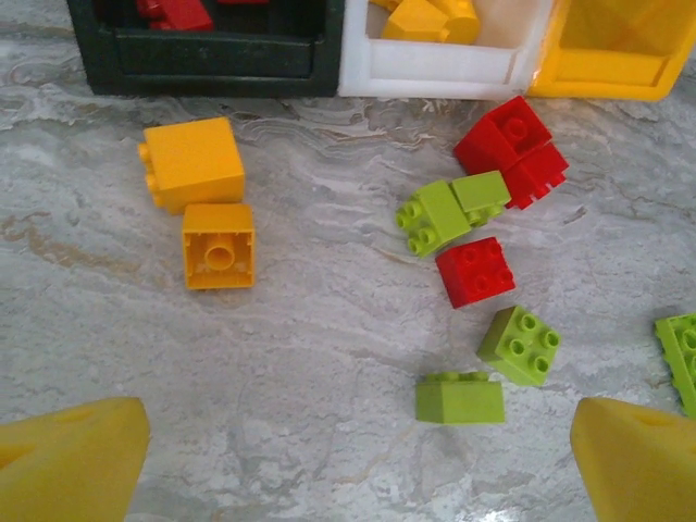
Q1. Tell me how far into the scene the white bin seen at column 424, row 71 sits, measured from the camera. Give it in mm.
A1. The camera sees the white bin seen at column 424, row 71 at a depth of 238 mm.

Q2. Work out how far the point at column 597, row 362 is from the camera's viewpoint. Give it in mm.
A2. The point at column 597, row 362 lies at roughly 258 mm from the camera.

Q3. How far away does the black bin seen at column 218, row 54 sit from the point where this was shot in mm?
A3. The depth of the black bin seen at column 218, row 54 is 205 mm.

Q4. Is it more than 300 mm from the camera to the point at column 541, row 369?
A4. Nope.

Q5. Can you see whether the point at column 288, row 173 or the point at column 207, row 152 is farther from the camera?
A5. When the point at column 288, row 173 and the point at column 207, row 152 are compared by camera distance, the farther is the point at column 288, row 173.

Q6. How far does the white bin seen at column 424, row 71 sit from the black bin seen at column 218, row 54 in mm?
A6. The Euclidean distance from the black bin seen at column 218, row 54 to the white bin seen at column 424, row 71 measures 111 mm.

Q7. Looking at this photo, what's the depth of the point at column 367, row 320 in mm?
A7. The depth of the point at column 367, row 320 is 228 mm.

Q8. Find the depth of the point at column 401, row 493. Give it in mm.
A8. From where the picture was taken, the point at column 401, row 493 is about 207 mm away.

